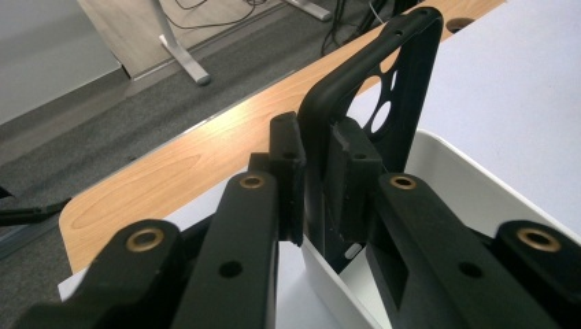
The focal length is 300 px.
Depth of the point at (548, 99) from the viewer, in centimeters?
approximately 30.0 cm
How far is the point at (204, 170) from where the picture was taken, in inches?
approximately 12.3 in
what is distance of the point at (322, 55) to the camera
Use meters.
approximately 1.491 m
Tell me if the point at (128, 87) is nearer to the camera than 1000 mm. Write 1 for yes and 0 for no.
0
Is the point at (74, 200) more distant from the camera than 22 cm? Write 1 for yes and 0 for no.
1
